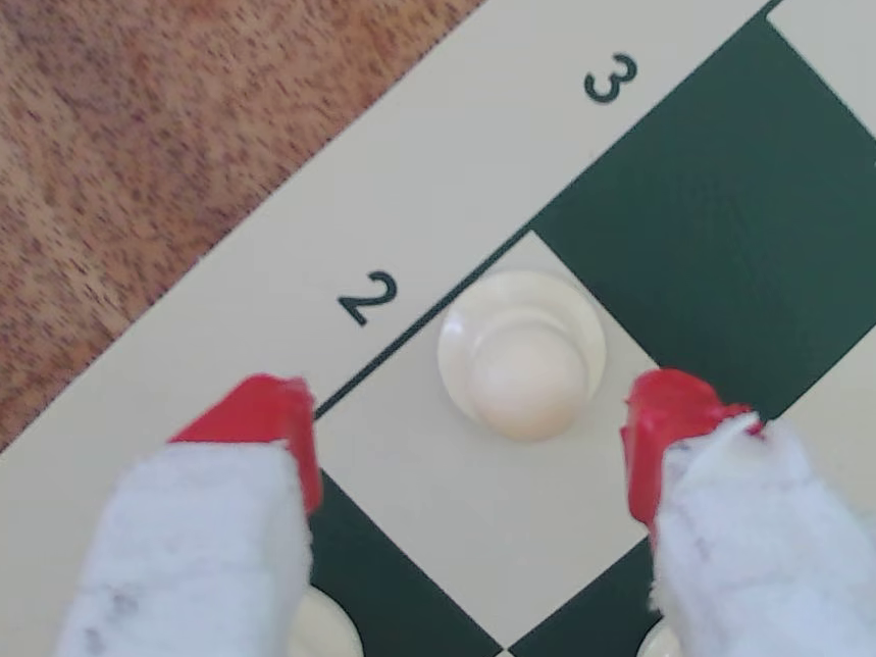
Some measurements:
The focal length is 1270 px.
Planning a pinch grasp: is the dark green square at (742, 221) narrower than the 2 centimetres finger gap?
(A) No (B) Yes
(A) No
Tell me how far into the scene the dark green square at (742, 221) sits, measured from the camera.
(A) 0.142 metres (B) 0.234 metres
(A) 0.142 metres
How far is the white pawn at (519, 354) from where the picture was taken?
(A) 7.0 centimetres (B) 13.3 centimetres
(B) 13.3 centimetres
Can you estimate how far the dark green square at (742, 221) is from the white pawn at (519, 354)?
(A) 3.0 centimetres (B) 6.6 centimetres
(A) 3.0 centimetres
